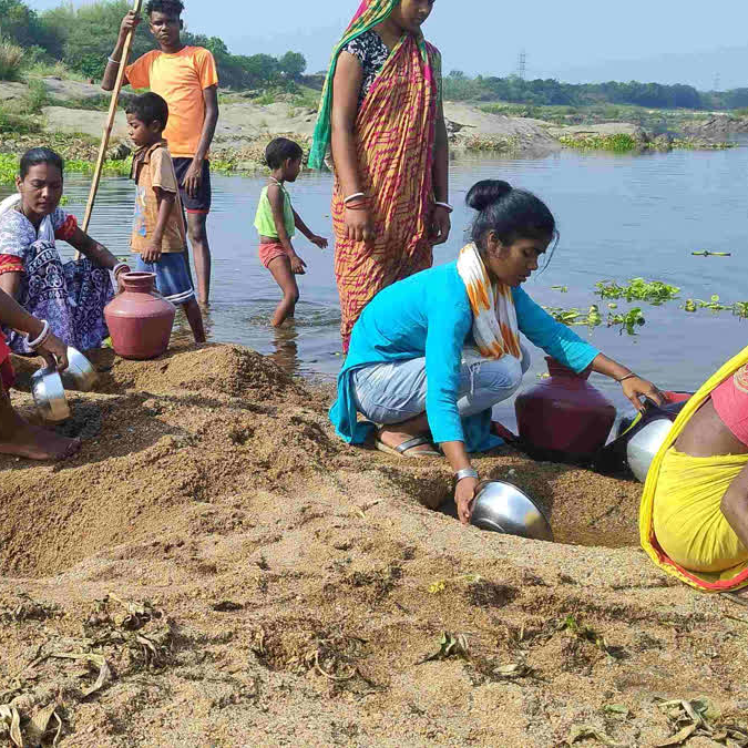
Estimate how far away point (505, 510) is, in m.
3.326
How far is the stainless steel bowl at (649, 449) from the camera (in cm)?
380.5
